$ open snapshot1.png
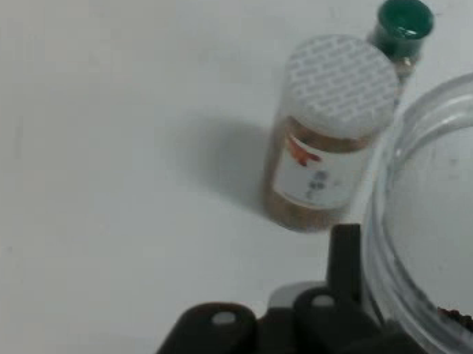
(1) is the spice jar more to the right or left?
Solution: Right
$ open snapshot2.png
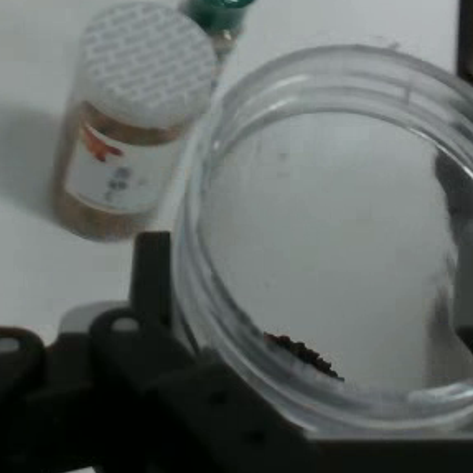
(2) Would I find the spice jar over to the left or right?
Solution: Left
